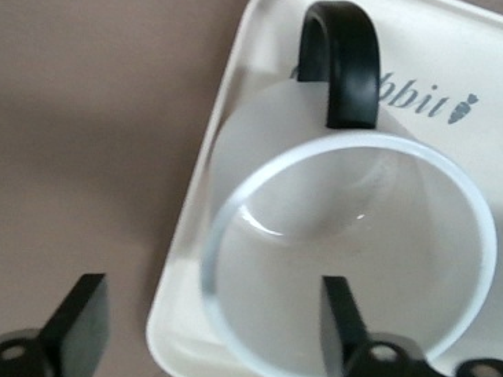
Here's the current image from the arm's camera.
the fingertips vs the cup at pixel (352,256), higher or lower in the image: lower
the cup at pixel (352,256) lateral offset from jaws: right 5.7cm
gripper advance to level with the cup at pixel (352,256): 7.1cm
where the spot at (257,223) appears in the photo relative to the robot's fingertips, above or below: above
